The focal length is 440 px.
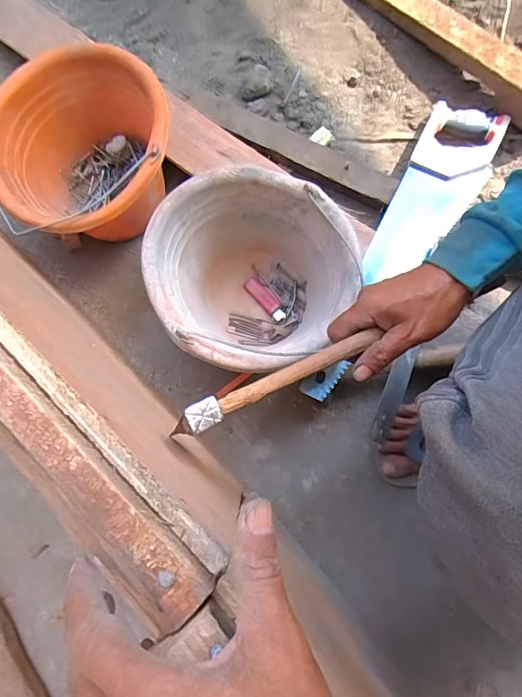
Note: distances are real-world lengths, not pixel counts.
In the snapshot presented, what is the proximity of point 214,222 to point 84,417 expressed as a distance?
43.6 centimetres

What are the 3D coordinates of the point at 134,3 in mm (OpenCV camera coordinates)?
(-228, -625, 804)

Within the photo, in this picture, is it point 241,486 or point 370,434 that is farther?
point 241,486

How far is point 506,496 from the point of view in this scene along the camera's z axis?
0.191 metres

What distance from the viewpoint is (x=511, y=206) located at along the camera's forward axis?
0.352 meters

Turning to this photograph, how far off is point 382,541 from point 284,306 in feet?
1.228

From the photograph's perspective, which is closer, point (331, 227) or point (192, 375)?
point (331, 227)

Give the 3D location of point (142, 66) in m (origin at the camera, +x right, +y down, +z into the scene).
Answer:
(-0.158, -0.376, 0.592)

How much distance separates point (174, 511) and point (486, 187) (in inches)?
27.78

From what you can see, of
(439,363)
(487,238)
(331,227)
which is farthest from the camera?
(439,363)

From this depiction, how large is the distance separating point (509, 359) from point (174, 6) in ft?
2.825

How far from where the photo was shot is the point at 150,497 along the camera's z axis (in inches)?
9.49

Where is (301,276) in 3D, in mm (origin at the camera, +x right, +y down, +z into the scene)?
(65, -113, 689)

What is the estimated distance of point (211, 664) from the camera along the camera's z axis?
18.1 centimetres

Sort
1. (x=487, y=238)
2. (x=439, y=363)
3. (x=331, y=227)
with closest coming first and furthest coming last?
1. (x=487, y=238)
2. (x=331, y=227)
3. (x=439, y=363)

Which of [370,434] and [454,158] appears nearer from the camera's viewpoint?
[370,434]

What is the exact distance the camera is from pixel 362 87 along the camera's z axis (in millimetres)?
742

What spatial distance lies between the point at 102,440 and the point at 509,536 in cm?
20.7

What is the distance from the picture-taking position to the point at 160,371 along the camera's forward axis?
2.217 feet

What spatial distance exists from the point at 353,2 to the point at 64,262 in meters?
0.647

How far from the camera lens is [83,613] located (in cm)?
19.2

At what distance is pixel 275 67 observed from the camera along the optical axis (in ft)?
2.490

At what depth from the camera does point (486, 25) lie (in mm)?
721
